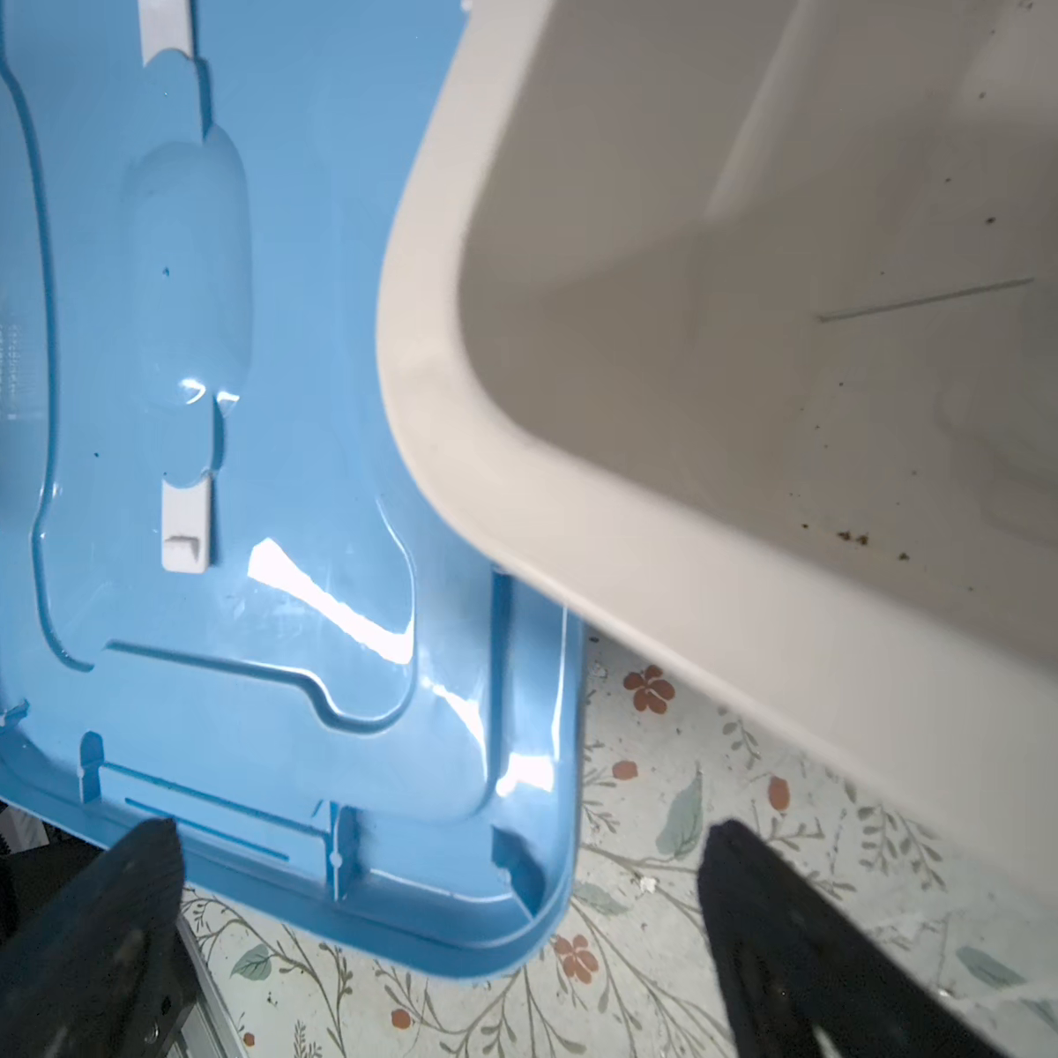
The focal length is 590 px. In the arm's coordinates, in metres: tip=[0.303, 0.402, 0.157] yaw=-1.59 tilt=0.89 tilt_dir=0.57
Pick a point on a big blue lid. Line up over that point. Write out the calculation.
Big blue lid: pixel (240, 651)
Where the gripper would land: (555, 799)
Gap right in the picture ≈ -0.087 m
Gap up in the picture ≈ 0.032 m
Picture right, in the arm's axes = (cos(yaw), sin(yaw)) = (cos(-1.59), sin(-1.59)) = (-0.019, -1.000)
Picture up, in the arm's axes = (-sin(yaw), cos(yaw)) = (1.000, -0.019)
Move = gap right × picture right + gap up × picture up = -0.087 × (-0.019, -1.000) + 0.032 × (1.000, -0.019) = (0.034, 0.086) m
New position = tip + move = (0.303, 0.402) + (0.034, 0.086) = (0.337, 0.488) m
Length of the move = √(0.034² + 0.086²) = 0.092 m
Already lined up (within 0.02 m)? 0.092 ≥ 0.02, so no
